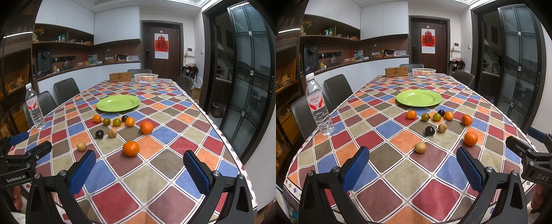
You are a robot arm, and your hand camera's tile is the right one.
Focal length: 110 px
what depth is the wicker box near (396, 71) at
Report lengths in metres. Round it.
1.07 metres.
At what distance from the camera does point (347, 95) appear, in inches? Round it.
42 inches.
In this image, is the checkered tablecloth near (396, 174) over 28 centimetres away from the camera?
No.
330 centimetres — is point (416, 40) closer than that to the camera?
Yes.
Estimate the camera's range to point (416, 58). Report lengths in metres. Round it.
2.29 metres.
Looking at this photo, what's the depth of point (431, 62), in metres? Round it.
2.35 metres.
